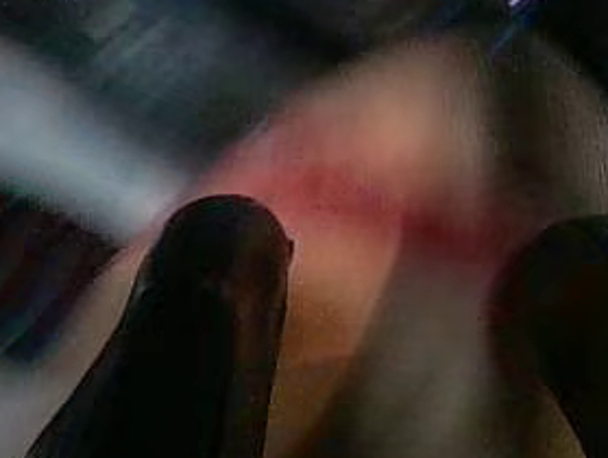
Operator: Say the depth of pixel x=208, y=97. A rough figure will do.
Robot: 476 mm.
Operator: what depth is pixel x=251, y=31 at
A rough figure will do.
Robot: 458 mm.
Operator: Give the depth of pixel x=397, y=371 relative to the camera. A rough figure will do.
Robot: 106 mm.
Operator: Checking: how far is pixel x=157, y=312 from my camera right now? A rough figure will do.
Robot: 75 mm.
